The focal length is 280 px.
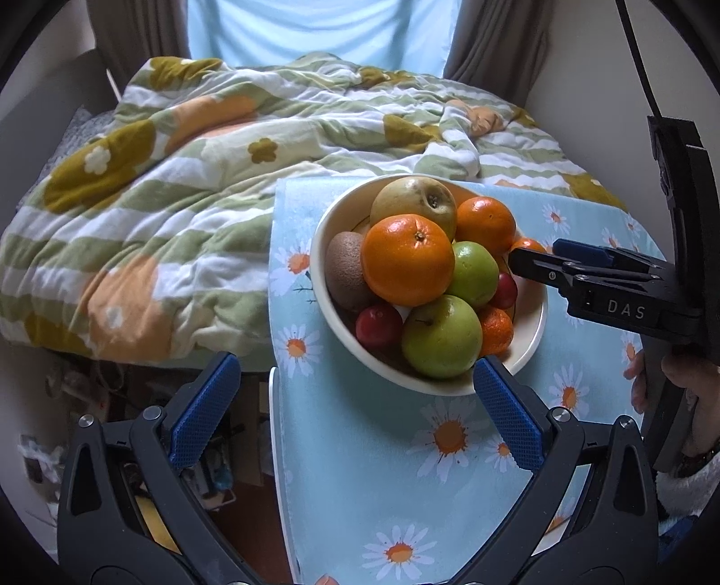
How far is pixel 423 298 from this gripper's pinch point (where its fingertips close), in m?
0.048

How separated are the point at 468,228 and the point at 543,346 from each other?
0.133m

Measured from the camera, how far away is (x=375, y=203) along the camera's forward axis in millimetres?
208

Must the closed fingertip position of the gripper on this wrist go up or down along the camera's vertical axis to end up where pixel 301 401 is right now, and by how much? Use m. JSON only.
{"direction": "down", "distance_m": 0.050}

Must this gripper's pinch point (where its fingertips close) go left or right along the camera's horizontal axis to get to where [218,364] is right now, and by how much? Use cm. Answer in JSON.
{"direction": "left", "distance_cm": 5.4}

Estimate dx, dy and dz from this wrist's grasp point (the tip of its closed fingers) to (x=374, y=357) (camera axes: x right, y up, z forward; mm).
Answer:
(10, -16, 35)

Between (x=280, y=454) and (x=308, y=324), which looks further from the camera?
(x=308, y=324)

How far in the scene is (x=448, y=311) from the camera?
15.9cm

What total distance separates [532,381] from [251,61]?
1539 mm

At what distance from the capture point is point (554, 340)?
0.215m

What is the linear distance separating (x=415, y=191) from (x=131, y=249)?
1.785 ft

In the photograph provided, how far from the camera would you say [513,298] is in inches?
8.01

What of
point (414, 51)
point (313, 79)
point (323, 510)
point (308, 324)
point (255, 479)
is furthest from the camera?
point (414, 51)

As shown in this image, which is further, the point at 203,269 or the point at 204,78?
the point at 204,78

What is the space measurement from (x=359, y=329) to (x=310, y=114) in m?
0.688

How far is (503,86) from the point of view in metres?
1.076

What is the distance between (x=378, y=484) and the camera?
14.7 centimetres

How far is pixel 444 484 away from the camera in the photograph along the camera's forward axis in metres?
0.149

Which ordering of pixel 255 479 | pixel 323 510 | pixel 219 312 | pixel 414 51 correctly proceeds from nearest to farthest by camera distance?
pixel 323 510, pixel 219 312, pixel 255 479, pixel 414 51

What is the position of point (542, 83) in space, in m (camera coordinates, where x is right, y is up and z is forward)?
(0.909, 0.946, 0.886)

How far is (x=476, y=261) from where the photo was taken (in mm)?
179

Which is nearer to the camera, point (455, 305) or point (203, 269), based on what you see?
point (455, 305)

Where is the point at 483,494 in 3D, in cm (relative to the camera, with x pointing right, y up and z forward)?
(9.4, -16.4, 14.3)

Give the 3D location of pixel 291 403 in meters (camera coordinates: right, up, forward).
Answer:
(-0.045, -0.086, 0.169)

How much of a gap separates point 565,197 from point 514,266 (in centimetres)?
28.7

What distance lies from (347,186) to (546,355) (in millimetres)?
261

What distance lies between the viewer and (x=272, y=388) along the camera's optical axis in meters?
0.162
